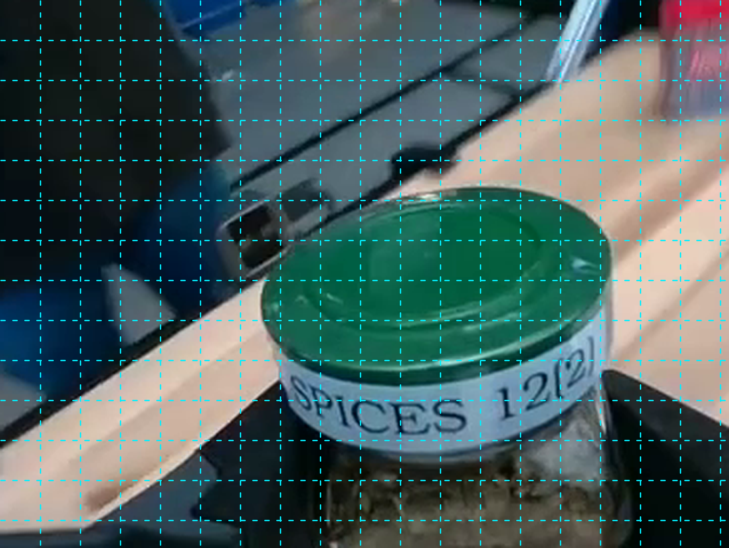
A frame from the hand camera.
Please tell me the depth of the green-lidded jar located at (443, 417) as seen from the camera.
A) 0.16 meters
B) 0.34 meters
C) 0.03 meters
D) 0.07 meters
D
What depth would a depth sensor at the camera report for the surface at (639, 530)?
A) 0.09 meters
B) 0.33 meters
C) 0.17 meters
A
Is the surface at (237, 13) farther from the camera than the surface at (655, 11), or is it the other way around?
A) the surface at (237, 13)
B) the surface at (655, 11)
A
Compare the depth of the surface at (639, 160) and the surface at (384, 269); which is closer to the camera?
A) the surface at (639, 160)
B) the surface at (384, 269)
B
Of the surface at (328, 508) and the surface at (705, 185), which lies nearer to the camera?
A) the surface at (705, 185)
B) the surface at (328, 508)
B
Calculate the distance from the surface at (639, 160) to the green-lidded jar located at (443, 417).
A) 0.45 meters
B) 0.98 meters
A
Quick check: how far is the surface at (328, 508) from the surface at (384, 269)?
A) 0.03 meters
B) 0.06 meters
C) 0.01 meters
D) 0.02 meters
A
